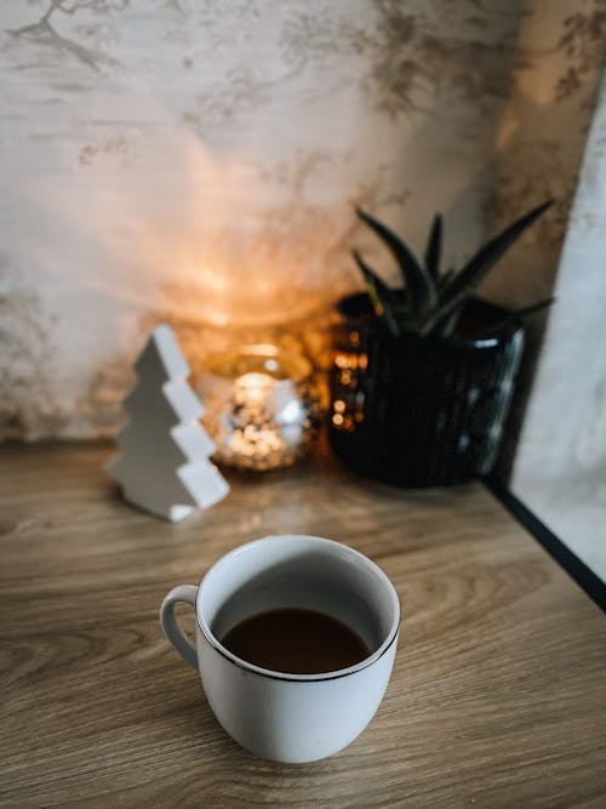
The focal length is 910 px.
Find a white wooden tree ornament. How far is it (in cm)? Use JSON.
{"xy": [166, 437], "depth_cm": 54.0}
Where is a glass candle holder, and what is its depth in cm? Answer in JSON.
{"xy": [259, 406], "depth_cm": 56.3}
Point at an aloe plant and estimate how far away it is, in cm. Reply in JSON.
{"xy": [432, 285], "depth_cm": 54.7}
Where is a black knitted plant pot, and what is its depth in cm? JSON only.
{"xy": [421, 398], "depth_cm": 54.9}
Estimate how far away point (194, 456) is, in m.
0.544
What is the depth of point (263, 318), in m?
0.621
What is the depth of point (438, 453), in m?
0.568
